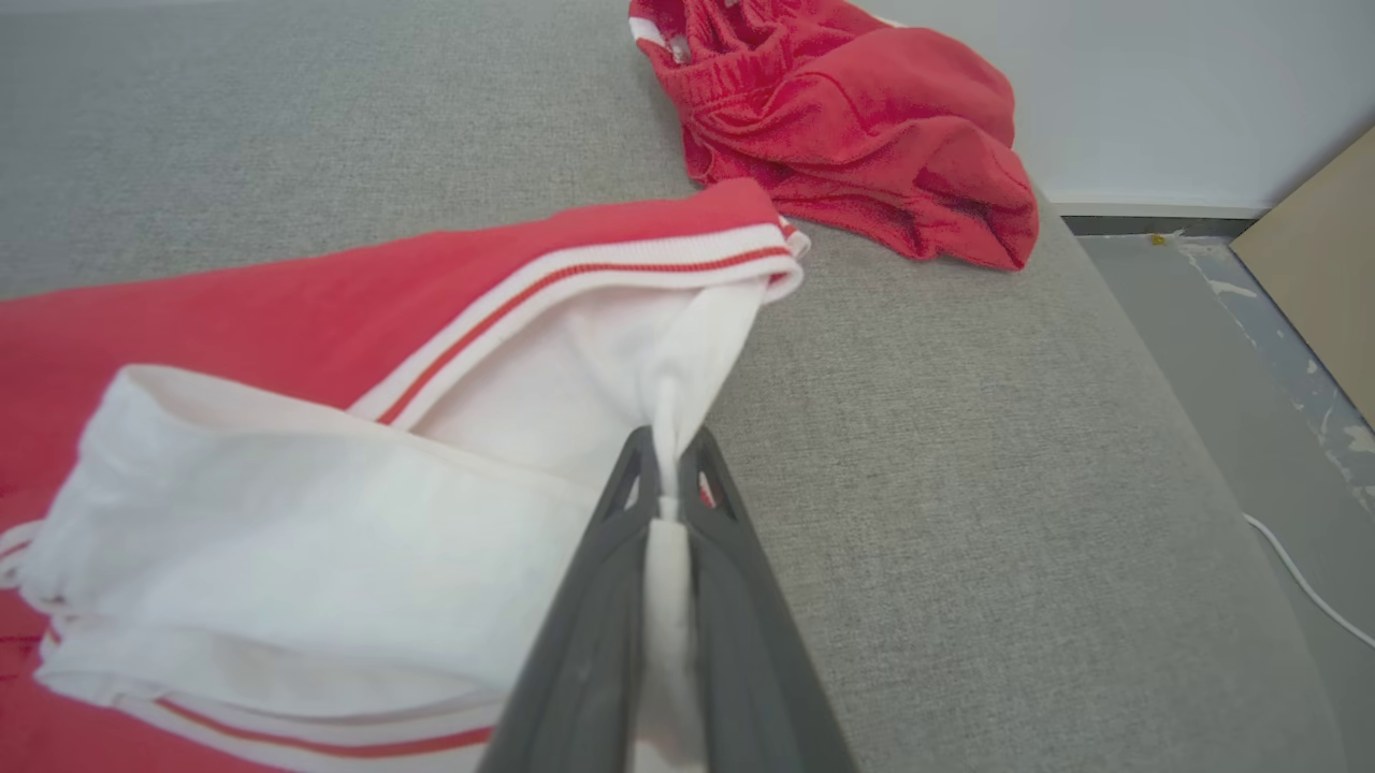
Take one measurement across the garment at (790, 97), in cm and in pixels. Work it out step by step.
Physical span ≈ 17.1 cm
Edge pixels: (637, 43), (1028, 181)
Span in pixels = √((1028 - 637)² + (181 - 43)²) = 415 px
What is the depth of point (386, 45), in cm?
24.6
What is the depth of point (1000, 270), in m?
0.219
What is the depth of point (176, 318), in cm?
15.7
